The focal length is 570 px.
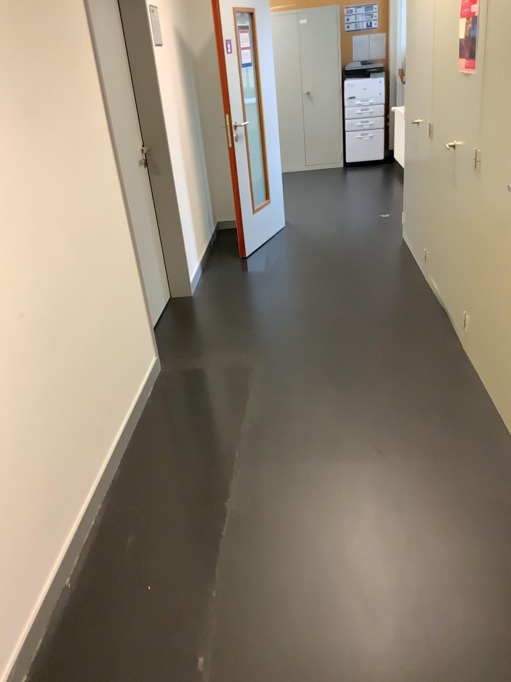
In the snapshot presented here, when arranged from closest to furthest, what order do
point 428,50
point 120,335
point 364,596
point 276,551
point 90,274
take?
point 364,596 → point 276,551 → point 90,274 → point 120,335 → point 428,50

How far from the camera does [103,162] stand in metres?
2.46

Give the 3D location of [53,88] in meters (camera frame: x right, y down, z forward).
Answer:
(-0.70, -0.85, 1.96)

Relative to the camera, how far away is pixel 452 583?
1700 millimetres

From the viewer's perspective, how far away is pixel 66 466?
6.31ft

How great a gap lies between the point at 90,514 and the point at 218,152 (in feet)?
11.3

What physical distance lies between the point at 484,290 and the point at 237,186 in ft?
7.82

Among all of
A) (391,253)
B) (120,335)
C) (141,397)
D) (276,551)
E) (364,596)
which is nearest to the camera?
(364,596)

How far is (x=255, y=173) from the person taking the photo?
4680mm

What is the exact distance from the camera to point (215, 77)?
4359mm

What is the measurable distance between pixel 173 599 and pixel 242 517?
0.39 metres

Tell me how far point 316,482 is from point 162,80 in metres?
2.82

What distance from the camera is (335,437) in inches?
94.4

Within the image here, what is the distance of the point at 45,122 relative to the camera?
188 centimetres

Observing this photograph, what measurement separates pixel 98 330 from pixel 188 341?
1109 mm

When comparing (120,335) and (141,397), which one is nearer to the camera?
(120,335)

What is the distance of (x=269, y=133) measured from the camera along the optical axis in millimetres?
4809

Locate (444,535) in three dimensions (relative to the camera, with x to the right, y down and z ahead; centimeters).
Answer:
(63, 66, 186)

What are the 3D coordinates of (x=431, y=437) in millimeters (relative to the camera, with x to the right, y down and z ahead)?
(727, 425, 2326)

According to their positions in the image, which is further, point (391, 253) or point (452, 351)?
point (391, 253)

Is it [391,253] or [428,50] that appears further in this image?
[391,253]

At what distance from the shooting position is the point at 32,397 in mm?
1702

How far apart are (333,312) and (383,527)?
5.85 ft
